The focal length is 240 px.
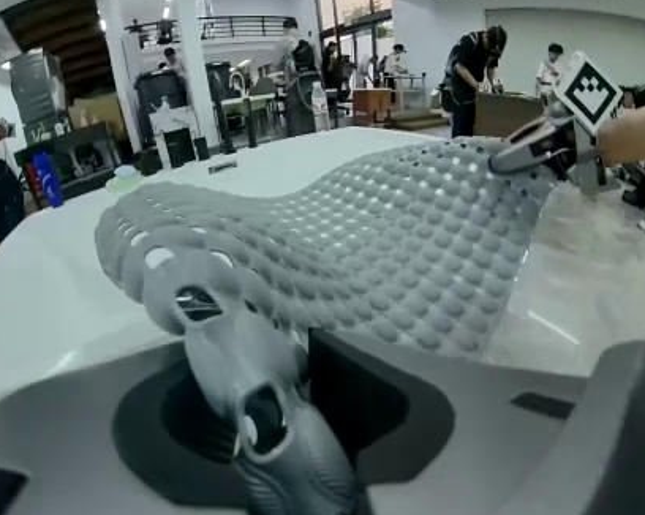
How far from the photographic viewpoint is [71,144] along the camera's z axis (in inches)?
48.55

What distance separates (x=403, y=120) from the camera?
3741 mm

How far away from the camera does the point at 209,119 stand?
87.42 inches

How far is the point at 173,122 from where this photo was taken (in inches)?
67.36

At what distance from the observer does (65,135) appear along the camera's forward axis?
1152mm

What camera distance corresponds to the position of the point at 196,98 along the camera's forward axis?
2023mm

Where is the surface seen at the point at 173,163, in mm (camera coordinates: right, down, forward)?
(-1436, -891, 1895)

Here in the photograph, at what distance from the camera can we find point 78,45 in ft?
4.279

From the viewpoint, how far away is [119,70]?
1.515 meters

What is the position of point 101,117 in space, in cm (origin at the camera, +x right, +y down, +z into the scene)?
(-225.9, -140.2, 154.0)

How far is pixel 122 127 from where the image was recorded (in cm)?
178.9
